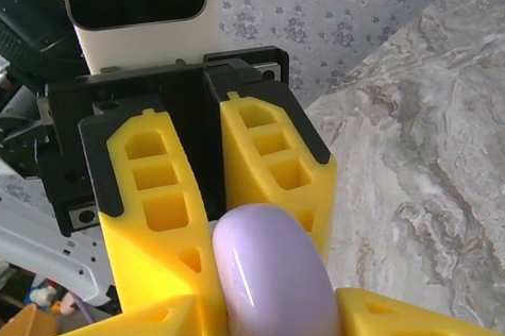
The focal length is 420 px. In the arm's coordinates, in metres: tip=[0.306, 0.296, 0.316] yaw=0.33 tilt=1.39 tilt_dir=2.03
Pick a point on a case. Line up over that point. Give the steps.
Case: at (278, 296)
Going straight down, the gripper lands at: (266, 309)
Offset right in the picture ≈ 0.011 m
Offset up in the picture ≈ -0.007 m, ignoring height (the point only appears above the landing spot because of the viewpoint)
Picture right, in the arm's axes = (cos(yaw), sin(yaw)) = (cos(0.33), sin(0.33)) = (0.946, 0.324)
Picture up, in the arm's axes = (-sin(yaw), cos(yaw)) = (-0.324, 0.946)
Move = offset right · picture right + offset up · picture up = 0.011 · (0.946, 0.324) + (-0.007) · (-0.324, 0.946) = (0.013, -0.003) m
New position = tip + move = (0.306, 0.296) + (0.013, -0.003) = (0.319, 0.293) m
Distance to move = √(0.013² + (-0.003)²) = 0.013 m
Lined up to begin with (within 0.02 m)? 0.013 < 0.02, so yes
